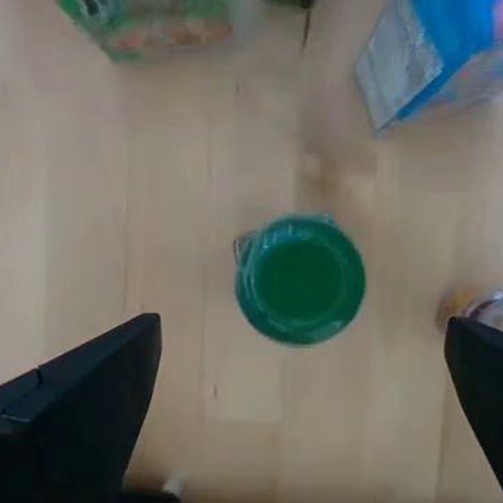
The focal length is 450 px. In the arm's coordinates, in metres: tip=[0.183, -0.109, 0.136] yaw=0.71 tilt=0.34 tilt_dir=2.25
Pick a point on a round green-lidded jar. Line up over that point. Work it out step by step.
Round green-lidded jar: pixel (301, 267)
Spot straight below the gripper: (289, 312)
Error right in the image: about 0.004 m
Error up in the image: about 0.015 m
Image right, in the arm's axes = (cos(yaw), sin(yaw)) = (cos(0.71), sin(0.71)) = (0.758, 0.652)
Image up, in the arm's axes = (-sin(yaw), cos(yaw)) = (-0.652, 0.758)
Move = error right * image right + error up * image up = 0.004 * (0.758, 0.652) + 0.015 * (-0.652, 0.758) = (-0.007, 0.014) m
Goal = tip + move = (0.183, -0.109) + (-0.007, 0.014) = (0.176, -0.095) m
Length of the move = sqrt((-0.007)^2 + 0.014^2) = 0.016 m
Lined up already (within 0.02 m)? 0.016 < 0.02, so yes
